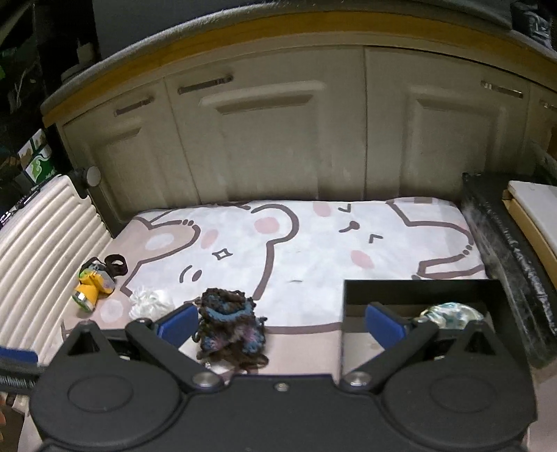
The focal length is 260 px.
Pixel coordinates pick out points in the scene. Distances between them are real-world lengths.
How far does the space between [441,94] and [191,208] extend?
0.531 m

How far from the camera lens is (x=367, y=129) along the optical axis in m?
0.398

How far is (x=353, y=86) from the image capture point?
0.352 metres

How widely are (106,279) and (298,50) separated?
1.614 feet

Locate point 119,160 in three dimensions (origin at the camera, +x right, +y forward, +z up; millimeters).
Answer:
(-384, 496, 190)

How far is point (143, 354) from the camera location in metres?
0.069

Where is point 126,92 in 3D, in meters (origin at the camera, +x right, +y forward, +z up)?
(-0.313, 0.381, 0.297)

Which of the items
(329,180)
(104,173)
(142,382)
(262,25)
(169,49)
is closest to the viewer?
(142,382)

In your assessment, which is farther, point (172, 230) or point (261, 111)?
point (172, 230)

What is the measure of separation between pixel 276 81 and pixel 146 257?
0.388 meters

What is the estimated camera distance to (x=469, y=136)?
0.359 meters

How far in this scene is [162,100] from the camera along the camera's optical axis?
1.304ft

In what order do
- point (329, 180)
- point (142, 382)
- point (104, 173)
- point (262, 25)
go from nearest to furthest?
1. point (142, 382)
2. point (262, 25)
3. point (329, 180)
4. point (104, 173)

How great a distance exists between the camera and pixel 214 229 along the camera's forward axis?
0.464 metres

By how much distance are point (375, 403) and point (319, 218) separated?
407 millimetres

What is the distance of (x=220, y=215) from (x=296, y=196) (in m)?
0.153

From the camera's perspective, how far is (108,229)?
0.592 m

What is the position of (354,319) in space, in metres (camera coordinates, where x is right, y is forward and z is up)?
(0.084, 0.292, -0.092)

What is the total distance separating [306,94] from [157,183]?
37.4 centimetres

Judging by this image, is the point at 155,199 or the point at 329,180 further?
the point at 155,199

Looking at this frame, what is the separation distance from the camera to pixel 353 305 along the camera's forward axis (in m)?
0.281

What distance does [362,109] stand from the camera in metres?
0.377

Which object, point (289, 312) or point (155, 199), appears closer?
point (289, 312)
